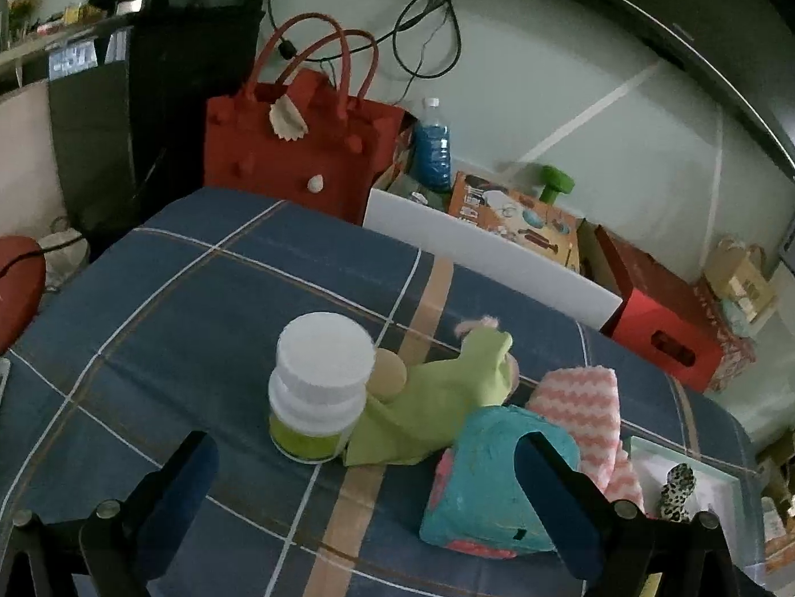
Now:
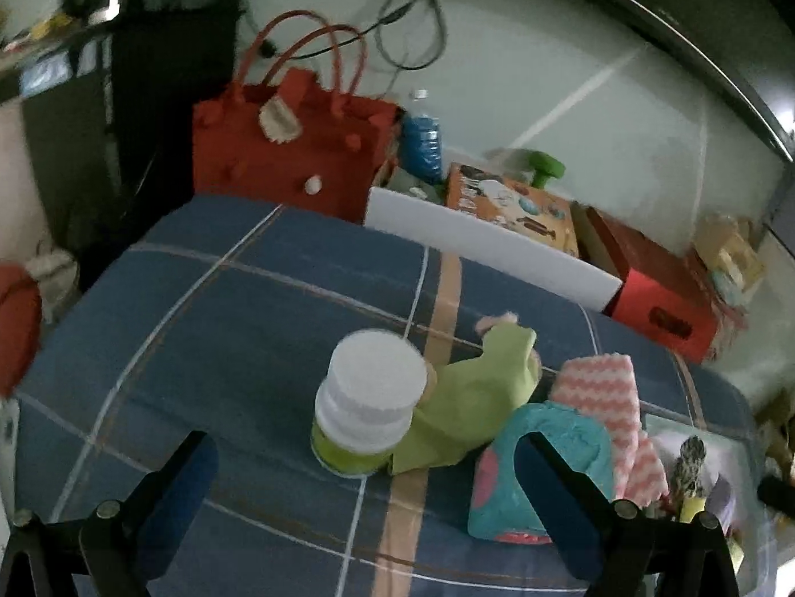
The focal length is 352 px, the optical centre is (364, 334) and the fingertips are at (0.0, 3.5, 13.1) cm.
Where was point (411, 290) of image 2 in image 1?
[396, 290]
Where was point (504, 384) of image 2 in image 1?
[473, 386]
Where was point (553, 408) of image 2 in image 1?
[515, 412]
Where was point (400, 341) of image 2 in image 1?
[356, 326]
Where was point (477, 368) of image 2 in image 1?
[449, 369]
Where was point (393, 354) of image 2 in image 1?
[342, 334]
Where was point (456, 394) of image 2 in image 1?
[424, 394]
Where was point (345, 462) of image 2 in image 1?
[296, 445]
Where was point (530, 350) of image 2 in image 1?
[505, 354]
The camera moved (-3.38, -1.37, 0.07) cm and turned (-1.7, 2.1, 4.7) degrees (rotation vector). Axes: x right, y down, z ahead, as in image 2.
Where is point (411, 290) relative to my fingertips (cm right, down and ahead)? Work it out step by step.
Match in image 1: (396, 290)
Lens distortion: small
With the camera's turn undone = (396, 290) rotated by (1.7, -2.1, -4.7) degrees = (379, 278)
Disparity in x = 379 − 411 = -32 px
Pixels from centre = 379 − 364 = 15 px
Depth = (focal length × move right − pixels from centre × move ahead) / disparity = (352 × (-3.38) − 15 × 0.07) / (-32) = (-1189.76 − 1.05) / (-32) = -1190.81 / (-32) = 37.2 cm
Right of the camera = (x − centre x) × depth / focal length = (411 − 364) × 37.2 / 352 = 5.0 cm
Down from the camera = (y − centre y) × depth / focal length = (290 − 334) × 37.2 / 352 = -4.7 cm
Offset = (right, down, depth) − fingertips = (5.0, -4.7, 37.2) − (0.0, 3.5, 13.1) = (5.0, -8.2, 24.1) cm
Is that point where the fingertips would close? no
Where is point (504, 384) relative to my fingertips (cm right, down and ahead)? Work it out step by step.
Match in image 1: (473, 386)
Lens distortion: too large to triangulate
Depth ≈ 25.6 cm
Right of the camera ≈ 10.9 cm
Down from the camera ≈ 3.8 cm
Offset = (right, down, depth) − fingertips = (10.9, 3.8, 25.6) − (0.0, 3.5, 13.1) = (10.9, 0.3, 12.5) cm
Is that point where the fingertips would close? no
